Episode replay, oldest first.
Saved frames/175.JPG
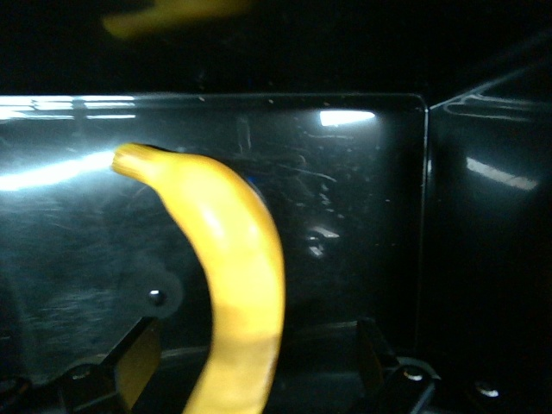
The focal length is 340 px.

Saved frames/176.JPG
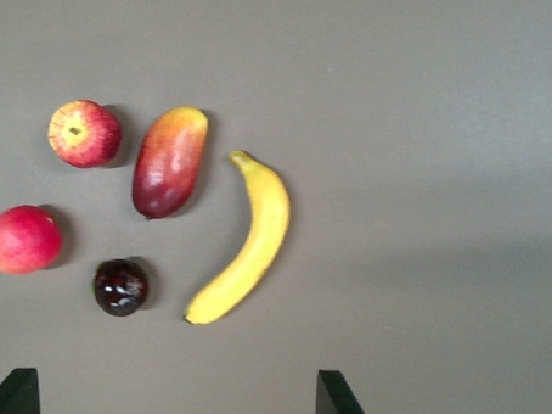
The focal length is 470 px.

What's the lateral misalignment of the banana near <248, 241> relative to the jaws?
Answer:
right 5.2 cm
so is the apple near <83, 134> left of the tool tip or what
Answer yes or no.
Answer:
yes
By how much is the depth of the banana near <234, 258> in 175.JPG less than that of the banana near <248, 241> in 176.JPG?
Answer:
33.9 cm
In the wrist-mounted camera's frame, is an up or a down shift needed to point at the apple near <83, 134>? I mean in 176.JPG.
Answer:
up
